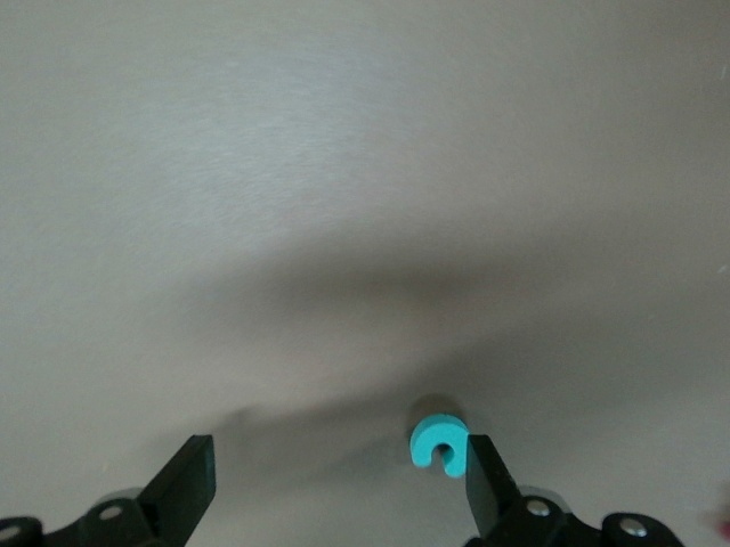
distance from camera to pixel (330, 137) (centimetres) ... 16.0
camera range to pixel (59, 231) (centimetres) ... 16.0
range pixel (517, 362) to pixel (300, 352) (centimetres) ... 8.6
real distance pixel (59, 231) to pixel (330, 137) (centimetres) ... 10.5
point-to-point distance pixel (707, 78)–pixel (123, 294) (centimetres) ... 23.3
